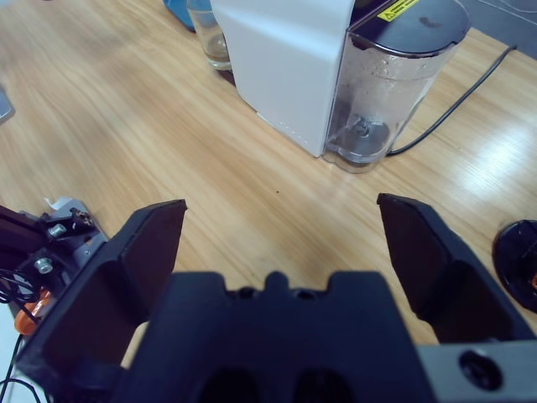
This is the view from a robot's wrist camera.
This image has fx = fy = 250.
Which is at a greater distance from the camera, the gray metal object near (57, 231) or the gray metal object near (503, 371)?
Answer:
The gray metal object near (57, 231) is further.
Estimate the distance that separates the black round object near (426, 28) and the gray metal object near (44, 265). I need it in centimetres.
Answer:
Looks like 42.3cm.
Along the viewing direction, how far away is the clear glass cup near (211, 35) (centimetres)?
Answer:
Roughly 34.7cm from the viewpoint.
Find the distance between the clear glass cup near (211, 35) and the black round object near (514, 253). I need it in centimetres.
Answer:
Just about 46.8cm.
